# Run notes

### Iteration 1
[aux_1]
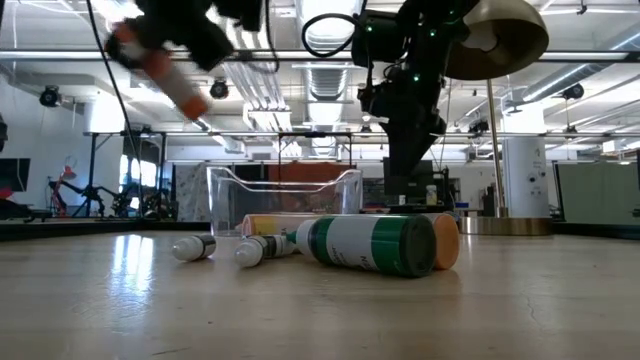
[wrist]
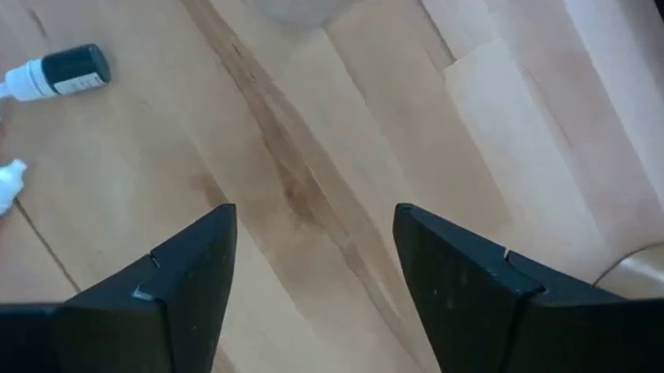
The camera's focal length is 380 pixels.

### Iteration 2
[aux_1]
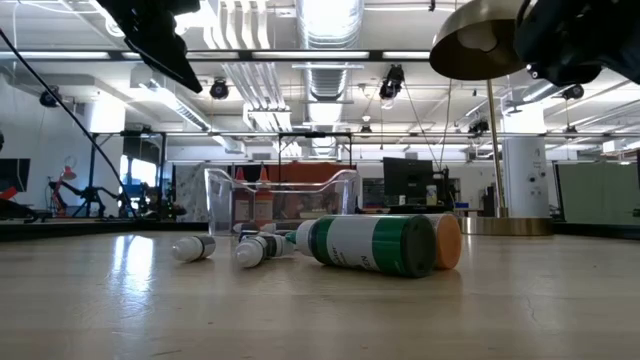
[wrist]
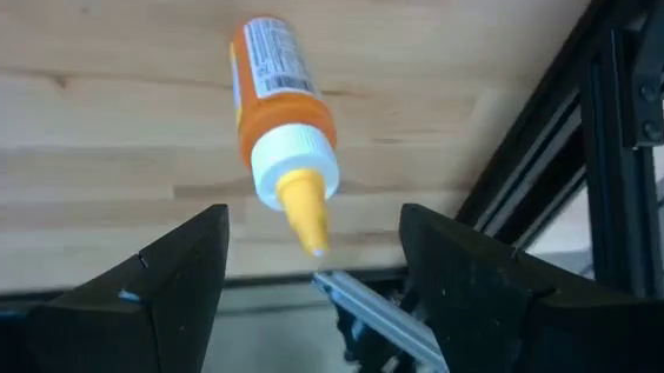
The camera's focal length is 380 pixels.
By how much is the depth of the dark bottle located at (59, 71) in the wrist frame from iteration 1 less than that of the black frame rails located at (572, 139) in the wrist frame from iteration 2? 8.6 cm
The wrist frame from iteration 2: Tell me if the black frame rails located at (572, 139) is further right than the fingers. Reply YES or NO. YES

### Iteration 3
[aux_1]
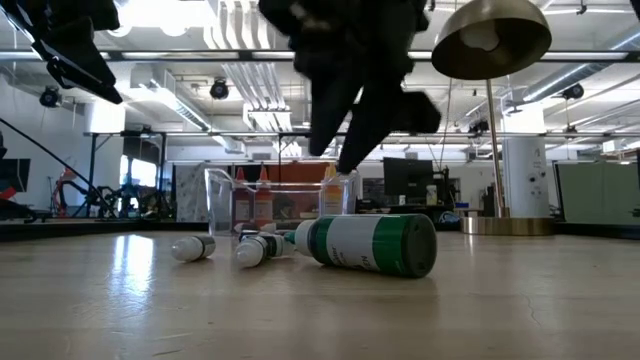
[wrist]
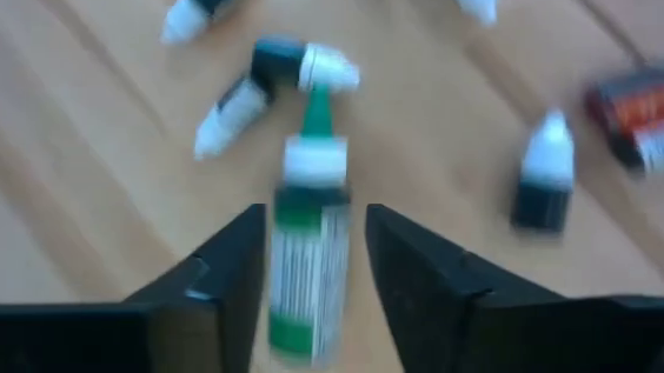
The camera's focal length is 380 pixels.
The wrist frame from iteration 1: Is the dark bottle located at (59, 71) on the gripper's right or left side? left
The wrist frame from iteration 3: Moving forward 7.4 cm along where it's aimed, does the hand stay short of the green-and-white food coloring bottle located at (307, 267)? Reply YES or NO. NO
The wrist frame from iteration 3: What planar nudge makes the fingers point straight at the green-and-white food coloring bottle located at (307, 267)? left: 0.3 cm and down: 4.2 cm
